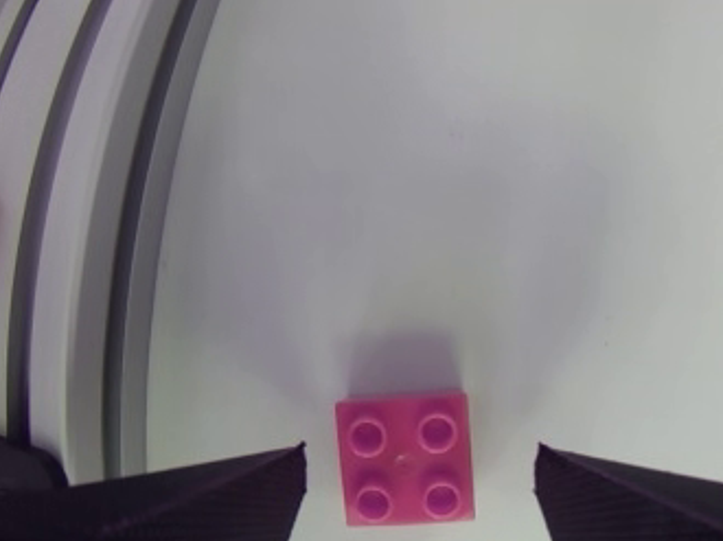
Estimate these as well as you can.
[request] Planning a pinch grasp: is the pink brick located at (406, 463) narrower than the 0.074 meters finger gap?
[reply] yes
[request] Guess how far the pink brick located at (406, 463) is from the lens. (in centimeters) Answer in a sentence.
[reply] The z-distance from the camera to the pink brick located at (406, 463) is 11.4 centimeters.
